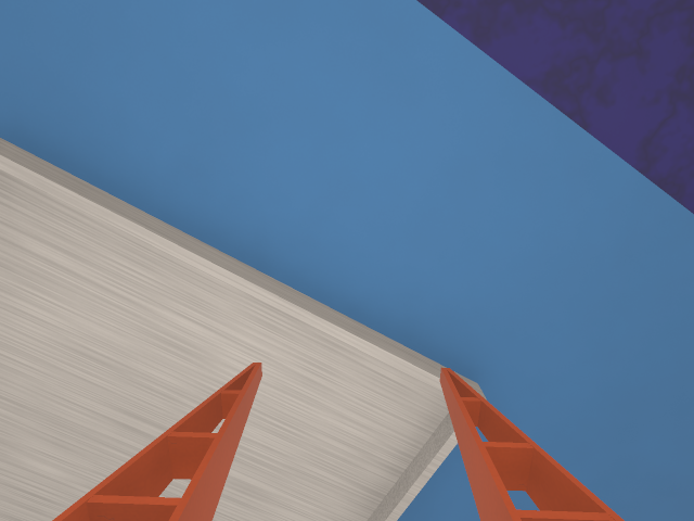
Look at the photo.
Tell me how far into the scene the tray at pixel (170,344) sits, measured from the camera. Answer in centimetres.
Maybe 19.9cm.
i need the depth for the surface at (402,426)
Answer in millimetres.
That's 215mm.
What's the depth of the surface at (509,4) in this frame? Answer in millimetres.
The camera is 160mm from the surface at (509,4).
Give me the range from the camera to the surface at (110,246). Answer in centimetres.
18.4cm from the camera.
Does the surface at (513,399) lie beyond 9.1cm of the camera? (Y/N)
Y
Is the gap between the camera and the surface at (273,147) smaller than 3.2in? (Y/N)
N
